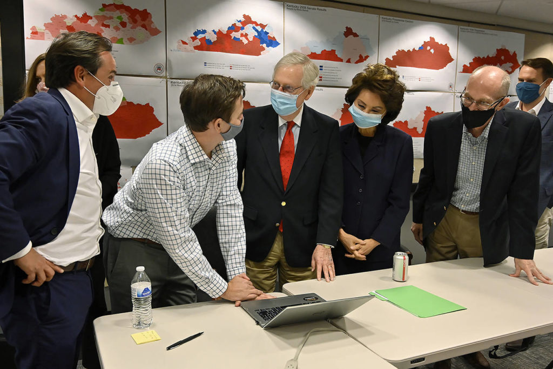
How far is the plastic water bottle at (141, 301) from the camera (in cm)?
146.9
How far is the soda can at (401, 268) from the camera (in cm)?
197.9
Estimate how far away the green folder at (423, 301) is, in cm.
173.9
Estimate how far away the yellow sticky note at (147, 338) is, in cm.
138.8
